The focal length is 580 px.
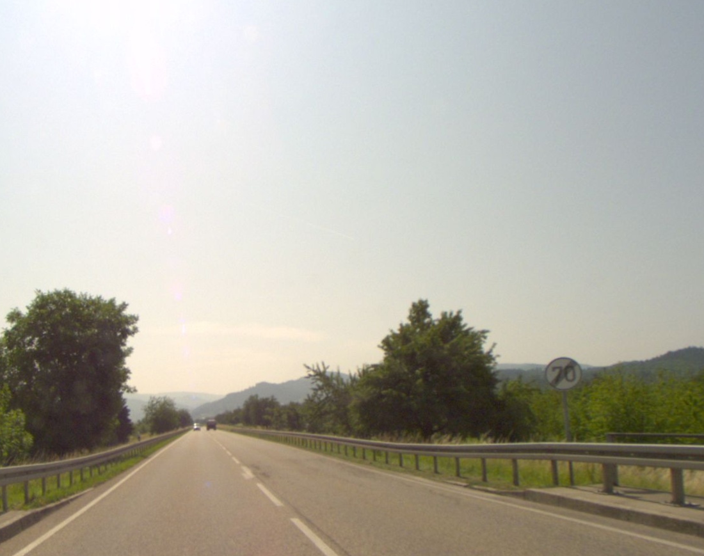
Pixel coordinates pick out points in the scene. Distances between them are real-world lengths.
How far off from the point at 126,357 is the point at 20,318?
6205 millimetres

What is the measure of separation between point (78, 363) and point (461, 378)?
62.8ft

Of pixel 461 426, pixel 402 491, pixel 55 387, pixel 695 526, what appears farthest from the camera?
pixel 55 387

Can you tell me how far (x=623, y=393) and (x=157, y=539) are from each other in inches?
1651

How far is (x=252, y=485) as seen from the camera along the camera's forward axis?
1580 centimetres

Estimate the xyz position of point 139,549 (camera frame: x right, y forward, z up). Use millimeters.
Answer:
(-2802, 7011, -3585)

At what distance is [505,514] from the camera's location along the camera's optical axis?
10782mm

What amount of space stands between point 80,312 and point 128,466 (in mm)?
12442

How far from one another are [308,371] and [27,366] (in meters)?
19.9

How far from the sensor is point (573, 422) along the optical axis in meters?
46.7

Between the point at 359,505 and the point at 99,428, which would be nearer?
the point at 359,505

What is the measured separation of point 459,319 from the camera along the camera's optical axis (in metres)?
32.2

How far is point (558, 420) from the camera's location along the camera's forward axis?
4983cm

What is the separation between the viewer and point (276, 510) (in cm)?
1123

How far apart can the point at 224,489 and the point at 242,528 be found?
21.0ft

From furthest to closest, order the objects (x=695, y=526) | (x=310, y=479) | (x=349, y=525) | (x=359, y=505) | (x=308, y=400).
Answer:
(x=308, y=400) > (x=310, y=479) > (x=359, y=505) > (x=349, y=525) > (x=695, y=526)

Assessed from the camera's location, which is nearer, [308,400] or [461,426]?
[461,426]

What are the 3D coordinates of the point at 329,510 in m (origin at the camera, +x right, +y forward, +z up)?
(-0.35, 11.09, -4.45)

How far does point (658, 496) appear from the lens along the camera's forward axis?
37.7 feet

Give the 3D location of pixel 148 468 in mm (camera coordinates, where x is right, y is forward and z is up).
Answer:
(-7523, 20294, -6908)

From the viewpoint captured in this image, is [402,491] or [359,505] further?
[402,491]

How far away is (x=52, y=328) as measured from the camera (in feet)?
90.9

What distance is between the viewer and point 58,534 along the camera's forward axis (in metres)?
8.04
